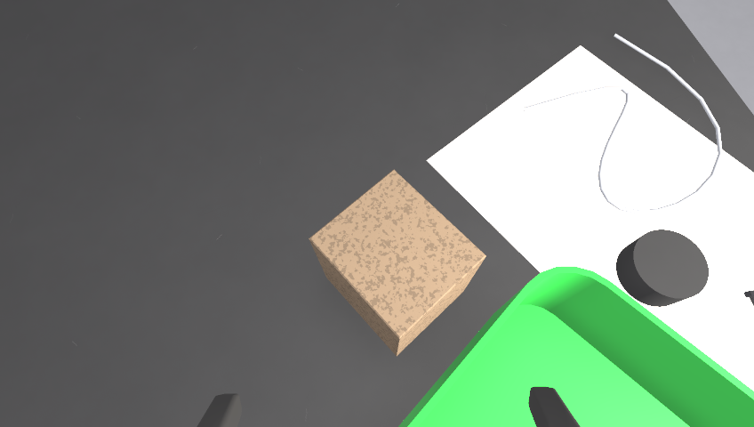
**Question:** how far are the fingertips from the cap, in m?
**Answer:** 0.277 metres

**Question:** Is the target, the spot at <14, 353>, left or right of where the fingers are?
**Answer:** left

**Question:** What depth does the camera see the box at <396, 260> at, in m?
**Answer:** 0.266 metres

